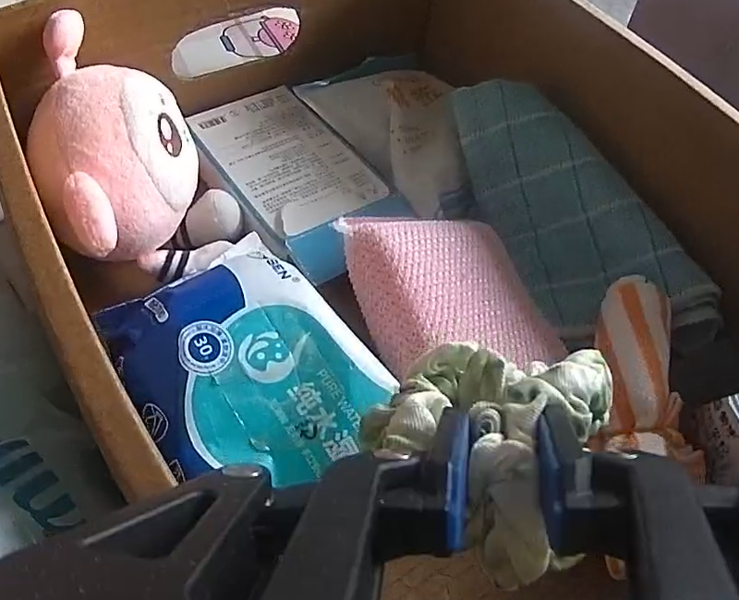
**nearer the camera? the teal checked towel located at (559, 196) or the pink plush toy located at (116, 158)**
pink plush toy

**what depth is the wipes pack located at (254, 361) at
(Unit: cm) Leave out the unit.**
23.9

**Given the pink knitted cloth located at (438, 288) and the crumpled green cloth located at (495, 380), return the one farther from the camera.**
pink knitted cloth

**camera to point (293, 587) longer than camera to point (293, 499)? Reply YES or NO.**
NO.

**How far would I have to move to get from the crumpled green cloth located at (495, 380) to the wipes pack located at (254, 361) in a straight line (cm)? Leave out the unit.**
11.5

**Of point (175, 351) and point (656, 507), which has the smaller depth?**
point (656, 507)

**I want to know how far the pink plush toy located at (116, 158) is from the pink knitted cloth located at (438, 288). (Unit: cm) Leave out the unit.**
13.6

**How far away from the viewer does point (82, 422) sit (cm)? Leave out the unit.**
18.7

